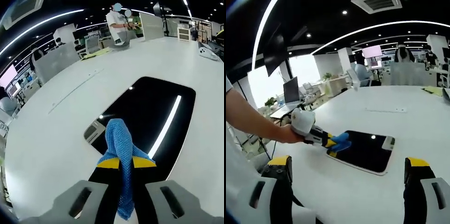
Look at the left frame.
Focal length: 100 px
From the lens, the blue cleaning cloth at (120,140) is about 11.3 centimeters away.
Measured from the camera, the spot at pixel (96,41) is 212.2 centimeters away.
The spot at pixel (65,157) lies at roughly 16.4 centimeters from the camera.
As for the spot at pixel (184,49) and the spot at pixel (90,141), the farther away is the spot at pixel (184,49).
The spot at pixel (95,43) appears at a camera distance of 215.6 centimeters.
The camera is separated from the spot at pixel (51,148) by 18.9 centimeters.
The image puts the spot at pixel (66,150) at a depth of 17.4 centimeters.
